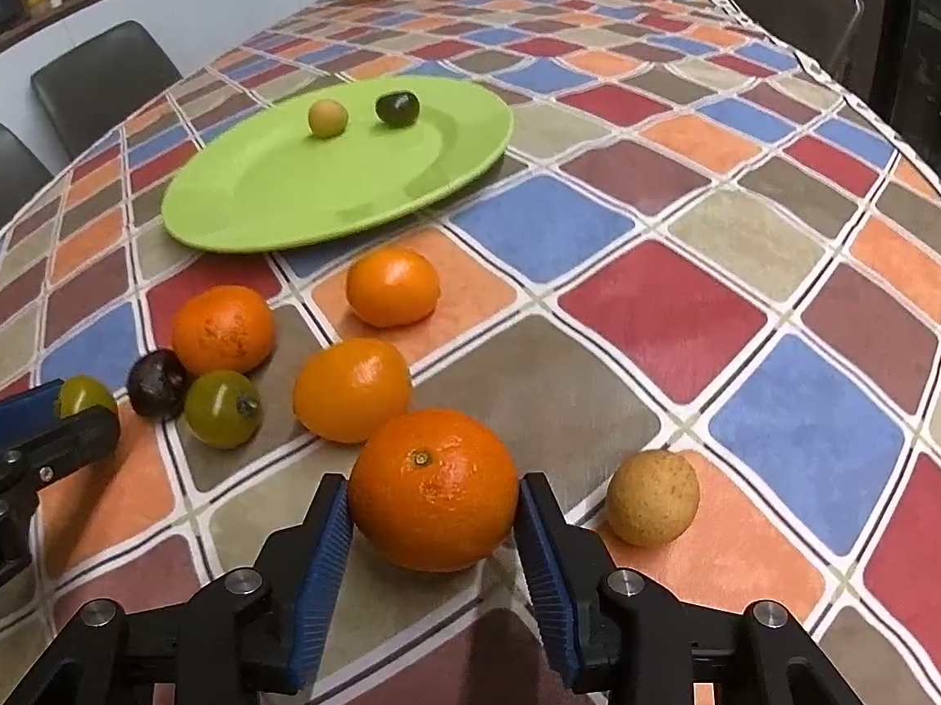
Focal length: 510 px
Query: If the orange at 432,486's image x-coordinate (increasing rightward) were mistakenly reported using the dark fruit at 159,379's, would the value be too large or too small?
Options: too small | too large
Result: too small
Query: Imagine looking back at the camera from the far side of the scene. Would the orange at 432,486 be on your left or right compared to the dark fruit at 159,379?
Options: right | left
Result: left
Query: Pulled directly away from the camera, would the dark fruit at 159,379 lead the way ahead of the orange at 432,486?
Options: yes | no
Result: yes
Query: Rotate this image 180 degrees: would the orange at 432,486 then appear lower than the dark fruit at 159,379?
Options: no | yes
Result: no
